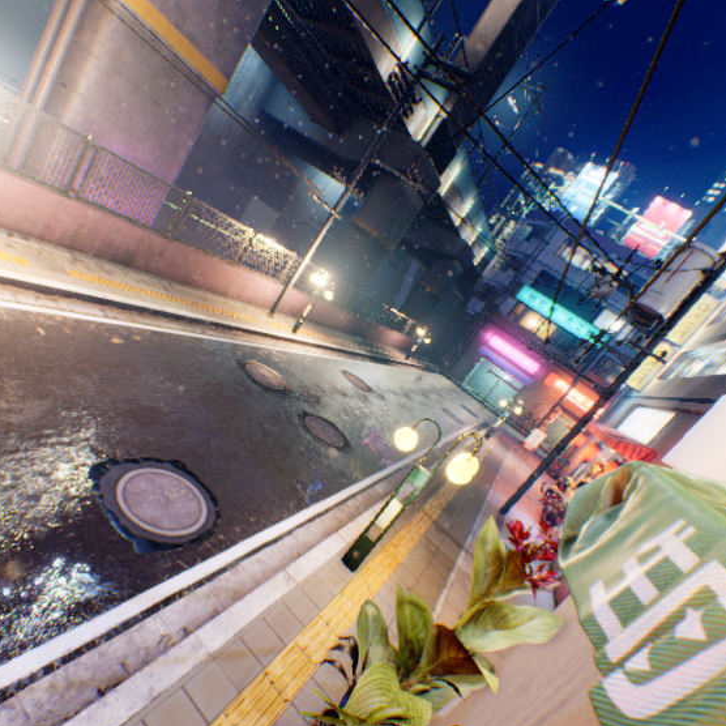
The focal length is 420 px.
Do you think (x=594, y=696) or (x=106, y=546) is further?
(x=106, y=546)

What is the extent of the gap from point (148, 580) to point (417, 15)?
1932 cm

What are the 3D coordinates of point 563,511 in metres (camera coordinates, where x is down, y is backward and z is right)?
(4.66, -13.01, 6.23)

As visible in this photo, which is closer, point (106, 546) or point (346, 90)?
point (106, 546)

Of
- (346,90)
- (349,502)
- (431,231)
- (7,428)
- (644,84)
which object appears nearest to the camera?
(644,84)

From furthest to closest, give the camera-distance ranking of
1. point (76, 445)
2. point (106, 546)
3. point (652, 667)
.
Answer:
point (76, 445), point (106, 546), point (652, 667)

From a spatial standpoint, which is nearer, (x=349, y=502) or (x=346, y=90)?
(x=349, y=502)

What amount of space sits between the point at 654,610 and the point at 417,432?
13912 millimetres

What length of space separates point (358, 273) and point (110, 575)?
20312 millimetres

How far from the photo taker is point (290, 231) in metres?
31.2

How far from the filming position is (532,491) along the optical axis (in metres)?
16.3

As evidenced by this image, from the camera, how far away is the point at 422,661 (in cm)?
257

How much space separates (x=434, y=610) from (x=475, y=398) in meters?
30.4

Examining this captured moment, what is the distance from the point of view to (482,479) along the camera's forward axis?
1329 centimetres

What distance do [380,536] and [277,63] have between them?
19009mm

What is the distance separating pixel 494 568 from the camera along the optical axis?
260 centimetres

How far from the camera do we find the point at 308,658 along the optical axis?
12.4 feet

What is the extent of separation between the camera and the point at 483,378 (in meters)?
39.6

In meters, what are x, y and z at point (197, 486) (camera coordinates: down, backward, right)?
(1.61, -5.24, -2.14)

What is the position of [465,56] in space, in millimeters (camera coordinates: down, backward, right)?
(-13939, -20134, 4651)

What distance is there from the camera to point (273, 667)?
137 inches

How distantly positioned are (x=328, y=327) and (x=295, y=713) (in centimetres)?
1743

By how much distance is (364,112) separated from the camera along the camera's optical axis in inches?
809
